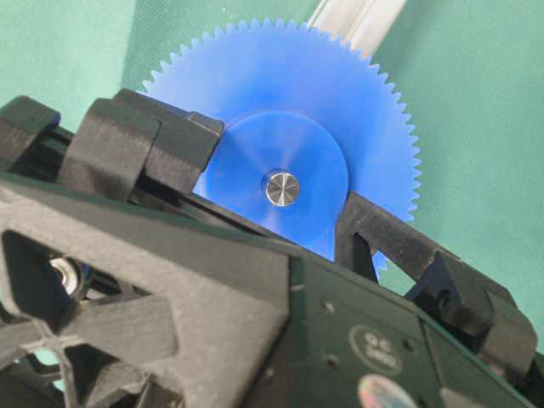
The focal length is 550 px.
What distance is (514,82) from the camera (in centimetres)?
23.4

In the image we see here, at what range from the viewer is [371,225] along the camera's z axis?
0.545 feet

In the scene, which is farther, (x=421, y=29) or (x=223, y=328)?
(x=421, y=29)

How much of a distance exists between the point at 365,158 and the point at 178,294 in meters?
0.099

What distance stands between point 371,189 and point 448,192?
0.081 meters

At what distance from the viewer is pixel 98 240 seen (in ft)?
0.303

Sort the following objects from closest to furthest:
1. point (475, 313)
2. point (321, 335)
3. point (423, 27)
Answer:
point (321, 335) → point (475, 313) → point (423, 27)

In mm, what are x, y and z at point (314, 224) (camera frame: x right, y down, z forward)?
(15, 4, 176)

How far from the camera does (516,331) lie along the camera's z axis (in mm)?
125

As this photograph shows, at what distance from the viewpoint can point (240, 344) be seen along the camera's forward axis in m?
0.090

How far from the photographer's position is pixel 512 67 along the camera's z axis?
233mm

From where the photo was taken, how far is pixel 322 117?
17.1cm

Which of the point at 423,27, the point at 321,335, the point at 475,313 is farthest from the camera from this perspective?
the point at 423,27

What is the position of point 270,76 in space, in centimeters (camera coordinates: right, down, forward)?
(0.1, -4.1, 16.8)

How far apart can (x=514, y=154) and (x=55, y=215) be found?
8.10 inches

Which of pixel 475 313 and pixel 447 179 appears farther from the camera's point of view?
pixel 447 179

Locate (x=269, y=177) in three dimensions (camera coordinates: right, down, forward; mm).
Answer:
(0, -11, 171)

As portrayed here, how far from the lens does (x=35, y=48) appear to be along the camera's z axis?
0.242 m

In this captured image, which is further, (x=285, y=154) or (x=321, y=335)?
(x=285, y=154)

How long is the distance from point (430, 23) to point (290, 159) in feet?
0.348

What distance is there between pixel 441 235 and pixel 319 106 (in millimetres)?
108

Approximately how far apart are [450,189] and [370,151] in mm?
84

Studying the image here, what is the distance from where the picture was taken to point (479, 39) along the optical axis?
23.1 centimetres
